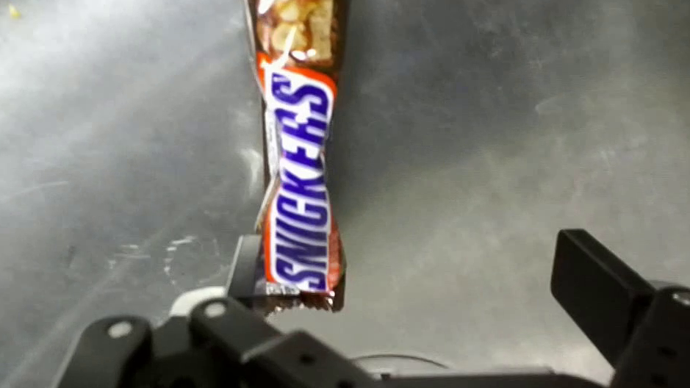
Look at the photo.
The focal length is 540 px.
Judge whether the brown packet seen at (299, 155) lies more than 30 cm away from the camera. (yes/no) no
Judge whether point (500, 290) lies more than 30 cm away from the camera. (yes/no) no
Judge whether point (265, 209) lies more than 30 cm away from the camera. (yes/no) no
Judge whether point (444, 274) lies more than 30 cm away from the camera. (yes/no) no
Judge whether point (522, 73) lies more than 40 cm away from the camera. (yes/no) no
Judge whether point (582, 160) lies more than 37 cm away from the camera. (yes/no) no
